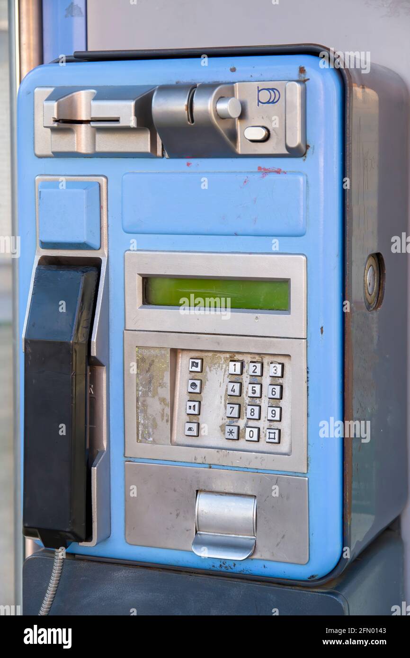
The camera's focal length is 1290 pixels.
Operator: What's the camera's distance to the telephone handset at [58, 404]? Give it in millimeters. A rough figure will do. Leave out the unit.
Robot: 986
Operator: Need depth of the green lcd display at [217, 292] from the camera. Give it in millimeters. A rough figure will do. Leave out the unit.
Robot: 977
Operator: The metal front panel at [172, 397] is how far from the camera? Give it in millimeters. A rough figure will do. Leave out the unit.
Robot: 996
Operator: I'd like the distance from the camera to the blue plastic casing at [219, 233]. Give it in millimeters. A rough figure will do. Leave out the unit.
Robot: 963
